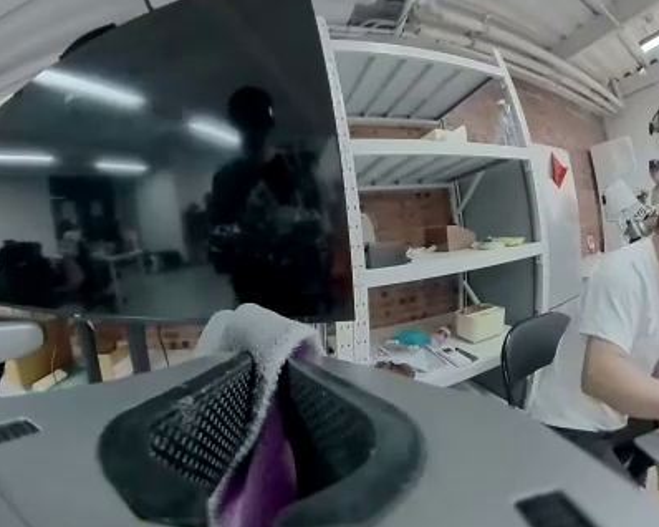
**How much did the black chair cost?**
The photo can't show its price.

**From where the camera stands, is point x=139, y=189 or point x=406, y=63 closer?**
Point x=139, y=189

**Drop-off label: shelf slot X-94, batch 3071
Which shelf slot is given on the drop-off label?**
Shelf slot X-94.

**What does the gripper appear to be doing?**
It seems to be handling a white and purple cloth over a grey surface.

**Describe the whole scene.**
A cloth hangs between dark, mesh-like gripper jaws in the foreground, with a large dark screen behind it on the left. White metal shelves holding a few items stand against a brick wall. On the right, a person in a white T-shirt is near a black chair.

